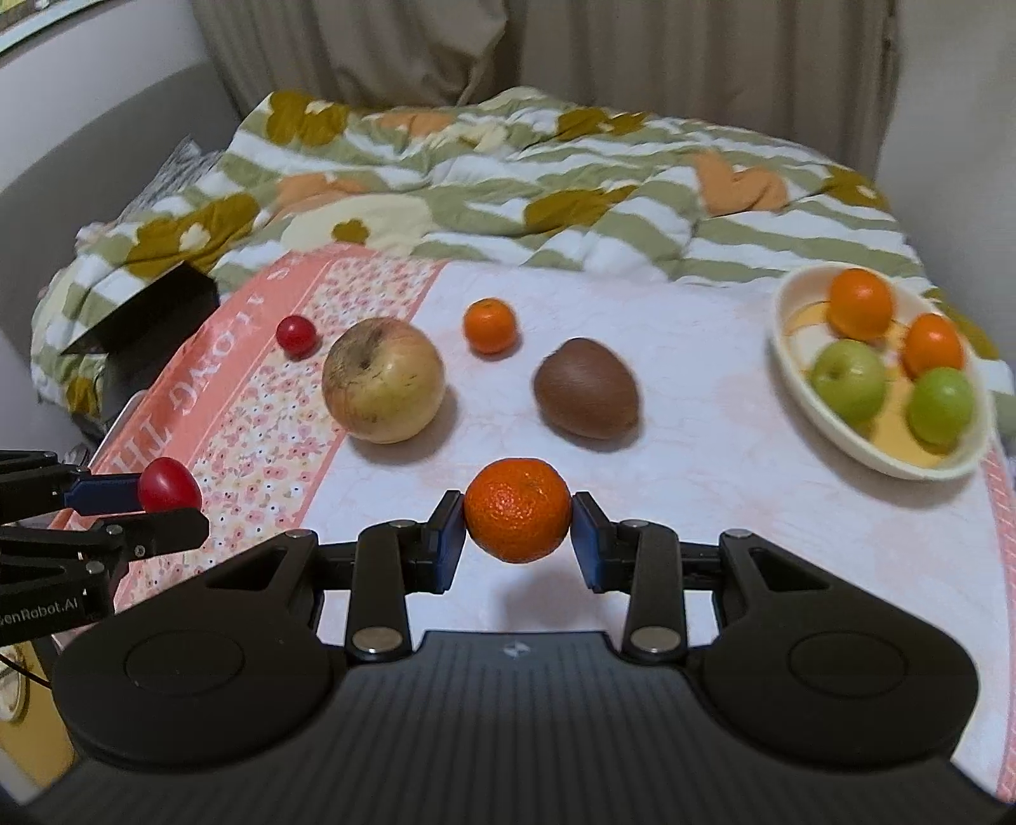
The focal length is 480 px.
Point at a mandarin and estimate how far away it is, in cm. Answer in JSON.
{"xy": [518, 509], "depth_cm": 12.6}
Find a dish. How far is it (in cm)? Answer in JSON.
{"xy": [820, 407], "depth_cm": 22.6}
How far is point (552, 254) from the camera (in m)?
0.621
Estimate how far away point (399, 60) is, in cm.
110.3
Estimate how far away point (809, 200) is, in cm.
76.1
